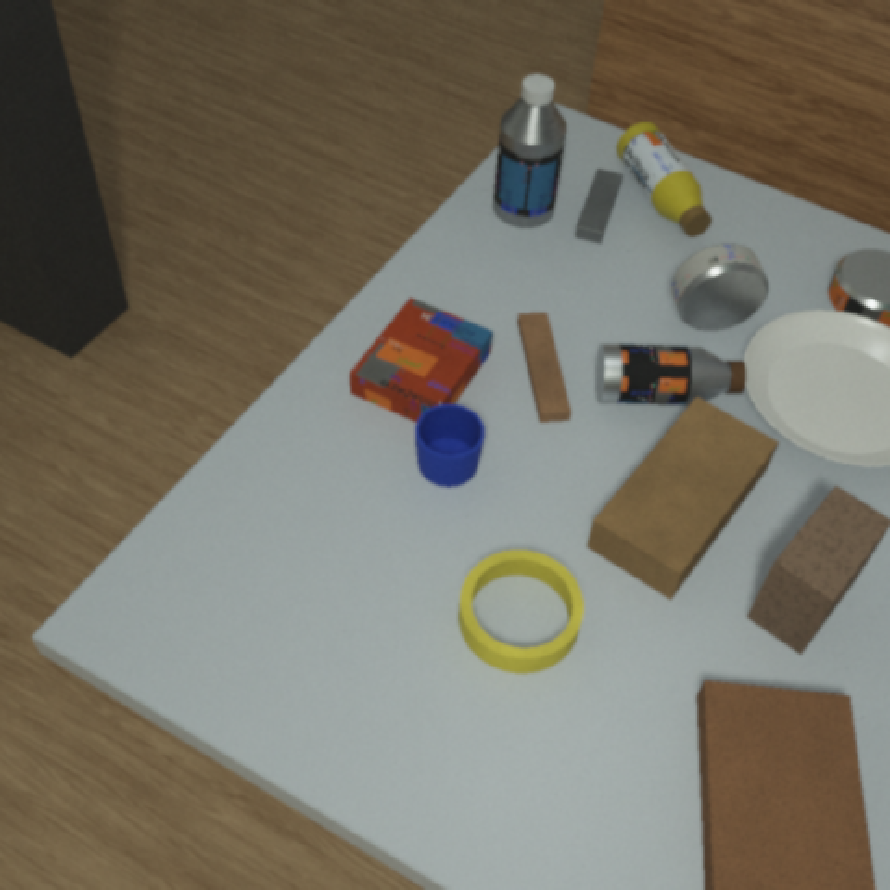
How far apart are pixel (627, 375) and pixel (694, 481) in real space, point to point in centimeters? about 11.7 cm
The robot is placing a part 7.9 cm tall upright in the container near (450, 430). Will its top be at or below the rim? no
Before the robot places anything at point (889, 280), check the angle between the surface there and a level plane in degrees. about 0 degrees
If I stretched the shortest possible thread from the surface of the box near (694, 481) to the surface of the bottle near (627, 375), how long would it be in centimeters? about 0.9 cm
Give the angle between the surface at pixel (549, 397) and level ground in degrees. about 1 degree
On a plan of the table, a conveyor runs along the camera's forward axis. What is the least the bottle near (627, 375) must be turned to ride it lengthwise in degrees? about 87 degrees
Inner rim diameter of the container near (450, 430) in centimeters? about 5.1 cm
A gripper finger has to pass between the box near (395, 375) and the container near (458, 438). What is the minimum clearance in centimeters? about 0.7 cm
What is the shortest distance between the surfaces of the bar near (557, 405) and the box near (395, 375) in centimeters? about 3.0 cm
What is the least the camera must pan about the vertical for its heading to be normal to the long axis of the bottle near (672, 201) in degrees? about 70 degrees
